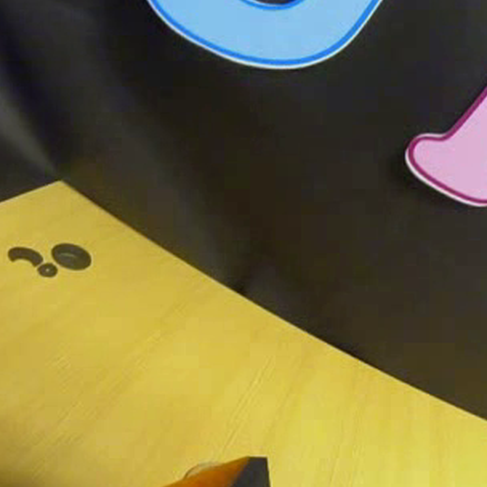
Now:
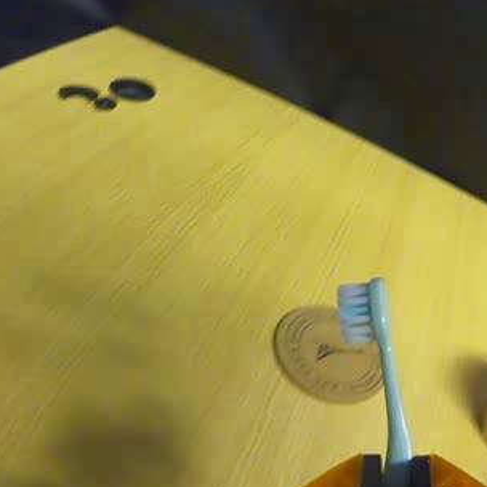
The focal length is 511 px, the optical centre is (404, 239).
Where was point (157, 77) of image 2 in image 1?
[94, 244]
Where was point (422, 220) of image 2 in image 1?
[315, 388]
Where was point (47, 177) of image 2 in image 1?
out of view
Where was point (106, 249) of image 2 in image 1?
[45, 410]
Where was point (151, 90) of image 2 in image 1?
[87, 257]
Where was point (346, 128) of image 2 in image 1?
[254, 301]
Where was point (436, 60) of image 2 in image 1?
[329, 251]
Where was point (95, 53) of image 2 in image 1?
[41, 211]
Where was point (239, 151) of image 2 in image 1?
[158, 323]
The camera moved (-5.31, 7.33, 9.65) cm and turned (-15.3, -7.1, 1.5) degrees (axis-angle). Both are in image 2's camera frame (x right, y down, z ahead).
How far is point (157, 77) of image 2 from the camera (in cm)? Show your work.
Same point in image 1: (94, 244)
Lens distortion: too large to triangulate
Depth by eye ≈ 56.8 cm
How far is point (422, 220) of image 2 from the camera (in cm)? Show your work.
Same point in image 1: (315, 388)
Lens distortion: too large to triangulate
Depth by eye ≈ 60.4 cm
